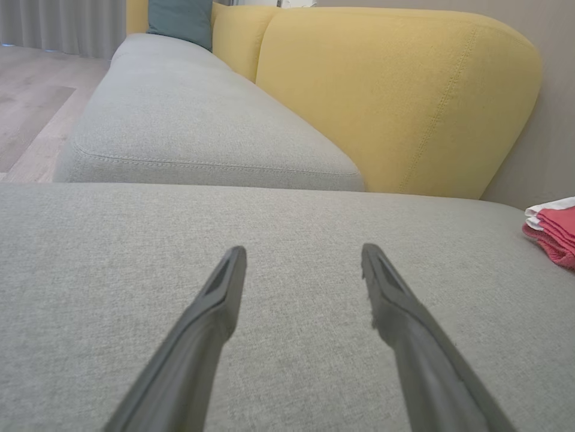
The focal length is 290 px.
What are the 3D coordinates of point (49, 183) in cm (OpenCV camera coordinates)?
(-22.5, -3.1, 28.1)

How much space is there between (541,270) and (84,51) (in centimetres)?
381.8

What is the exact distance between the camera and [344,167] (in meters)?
0.627

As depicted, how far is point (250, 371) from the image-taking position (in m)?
0.145

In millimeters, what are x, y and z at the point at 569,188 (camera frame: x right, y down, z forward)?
(614, -61, 589)

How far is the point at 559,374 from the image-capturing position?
185mm

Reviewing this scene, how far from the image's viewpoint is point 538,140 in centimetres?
63.8

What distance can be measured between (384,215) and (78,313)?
0.305 meters

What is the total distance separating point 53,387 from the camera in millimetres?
123

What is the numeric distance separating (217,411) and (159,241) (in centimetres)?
13.3

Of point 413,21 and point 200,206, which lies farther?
point 413,21

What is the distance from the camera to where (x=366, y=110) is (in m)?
0.706

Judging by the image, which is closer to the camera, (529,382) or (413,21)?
(529,382)

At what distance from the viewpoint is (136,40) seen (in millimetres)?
1651

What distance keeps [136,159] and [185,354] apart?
0.450 metres

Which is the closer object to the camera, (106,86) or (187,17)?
(106,86)

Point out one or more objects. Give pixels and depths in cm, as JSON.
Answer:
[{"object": "yellow backrest", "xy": [398, 90], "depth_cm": 62.0}, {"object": "teal pillow", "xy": [179, 21], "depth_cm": 222.0}]

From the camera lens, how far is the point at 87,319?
6.04 inches
